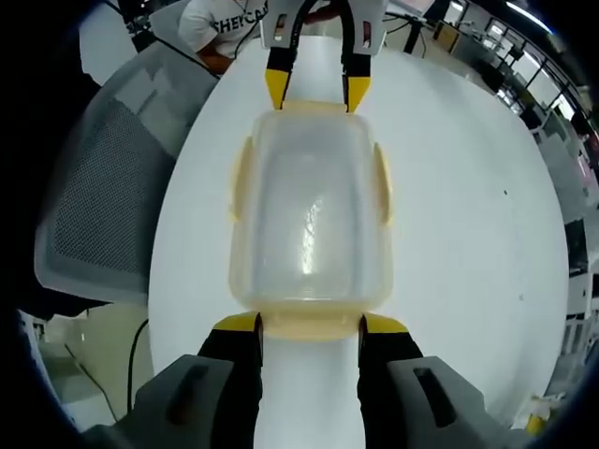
Guess how far the spot at pixel (383, 101) is from the lens. Answer in centimeters. Format: JSON
Answer: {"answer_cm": 27.9}
Can you tell how far the spot at pixel (457, 296) is from the camera (centimeters)? Format: JSON
Answer: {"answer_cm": 18.9}
Does the camera see the spot at pixel (404, 161) at a greater distance than the spot at pixel (284, 71)? Format: JSON
Answer: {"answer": true}
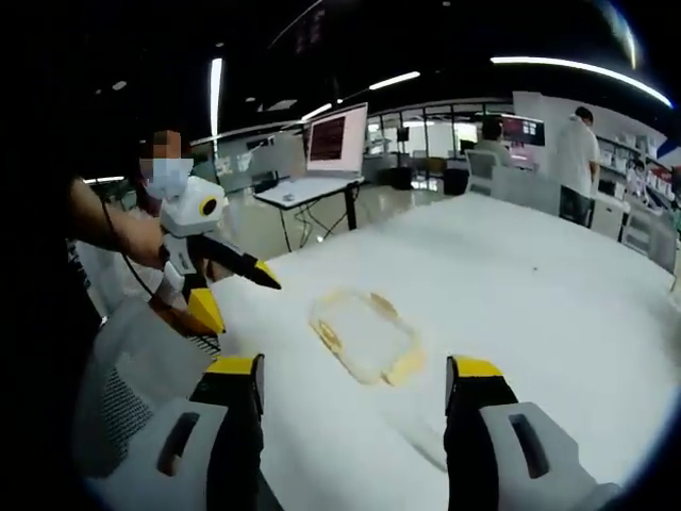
Guess how far the spot at pixel (402, 399) is from the lens. Answer in centimeters. Format: JSON
Answer: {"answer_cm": 21.3}
Can you tell how far the spot at pixel (481, 152) is from the camera (centimeters)? Format: JSON
Answer: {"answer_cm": 183.3}
Does the camera see the spot at pixel (360, 89) at a greater distance than the spot at pixel (365, 103)? Format: JSON
Answer: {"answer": true}
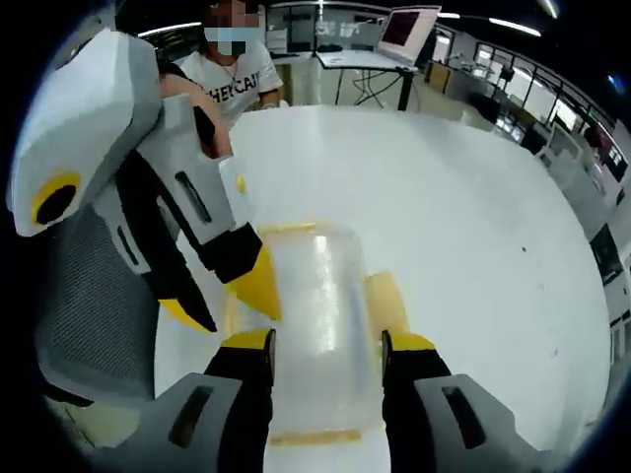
Guess how far the spot at pixel (231, 121) is from the lens. Answer in centimeters. Format: JSON
Answer: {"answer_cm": 62.0}
Can you tell how far the spot at pixel (437, 100) is from the camera (centimeters)? Format: JSON
Answer: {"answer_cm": 291.6}
Does the camera see the spot at pixel (490, 283) at a greater distance than the spot at pixel (167, 152)? Format: JSON
Answer: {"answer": true}
